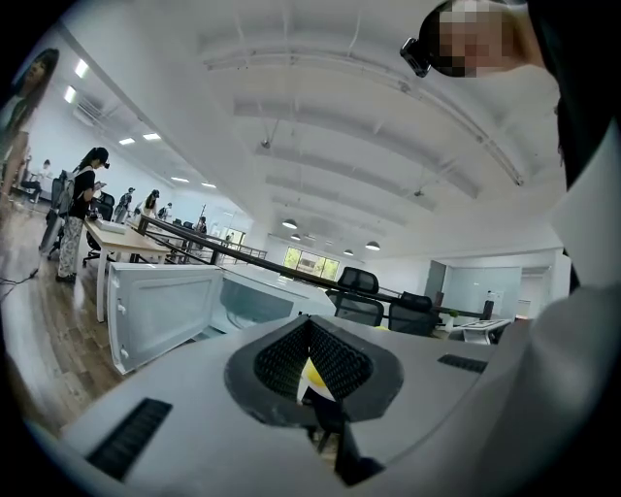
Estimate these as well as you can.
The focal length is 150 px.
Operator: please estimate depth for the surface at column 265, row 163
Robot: 398 cm.
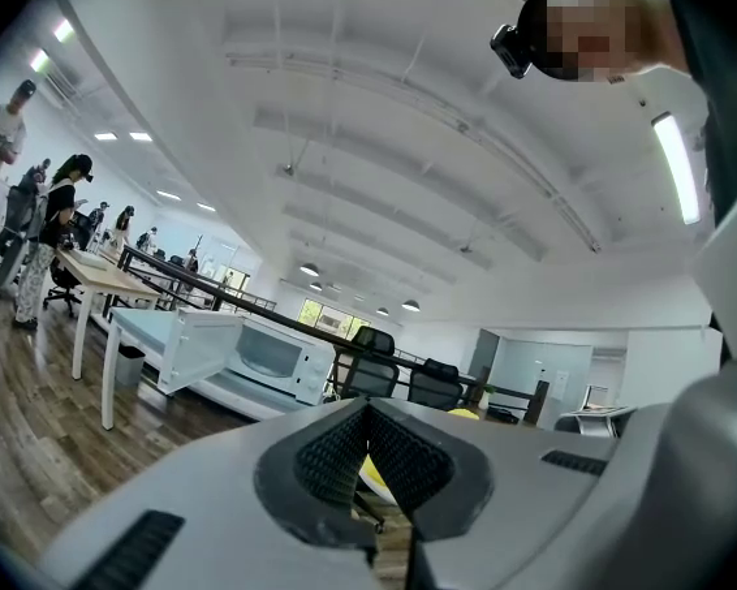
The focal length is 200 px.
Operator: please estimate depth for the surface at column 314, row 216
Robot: 490 cm.
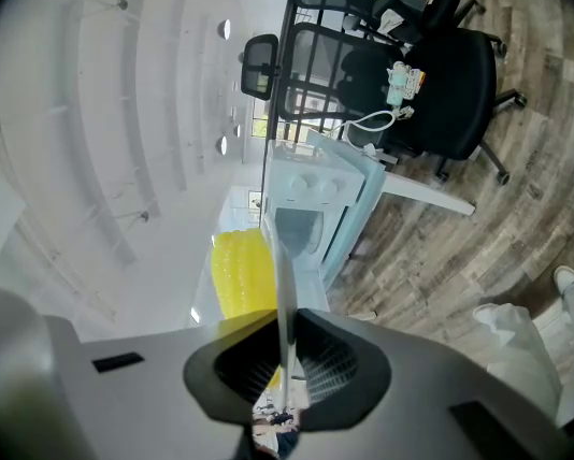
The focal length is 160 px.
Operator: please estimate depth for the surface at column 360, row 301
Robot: 146 cm.
